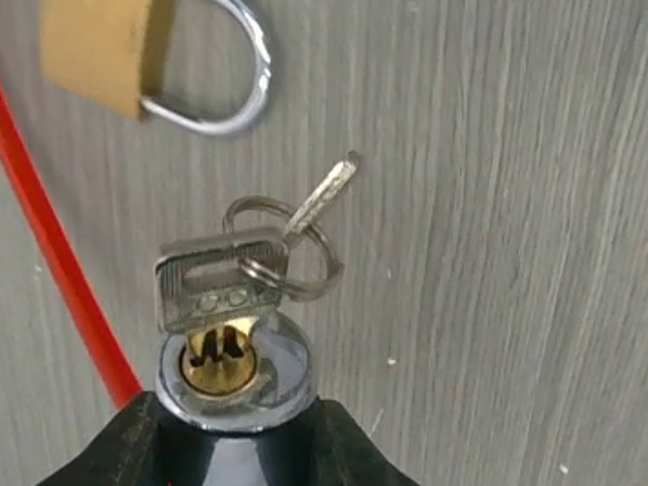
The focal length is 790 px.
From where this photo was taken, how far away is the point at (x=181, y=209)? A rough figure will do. approx. 33 cm
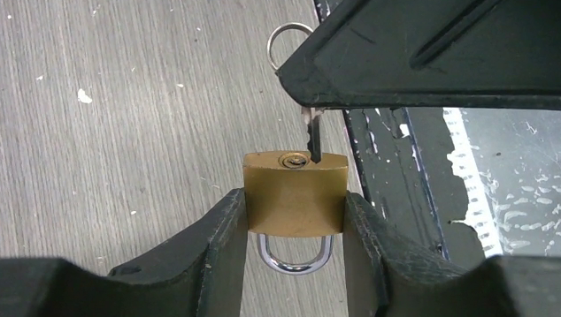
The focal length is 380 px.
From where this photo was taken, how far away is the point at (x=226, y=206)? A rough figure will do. approx. 13 cm
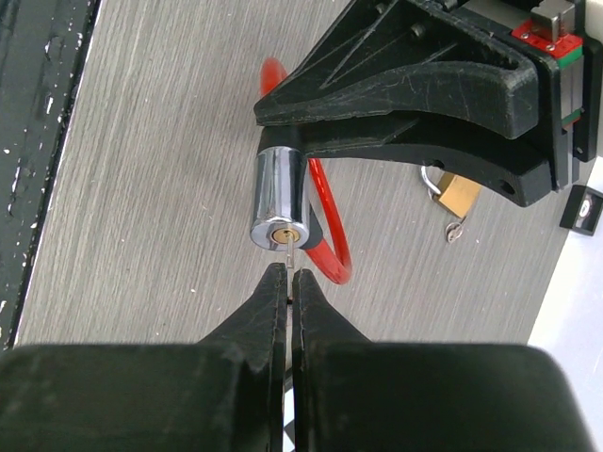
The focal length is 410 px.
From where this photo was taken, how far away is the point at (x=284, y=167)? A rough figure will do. approx. 17 cm
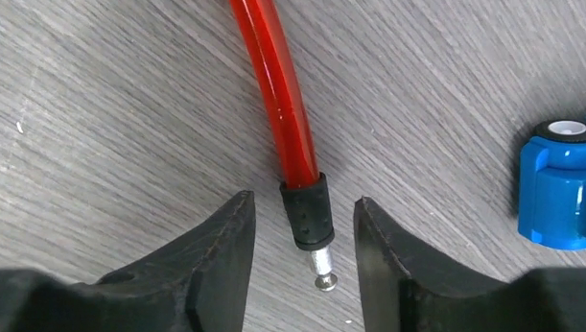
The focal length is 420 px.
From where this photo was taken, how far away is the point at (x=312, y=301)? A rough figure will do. approx. 19 cm
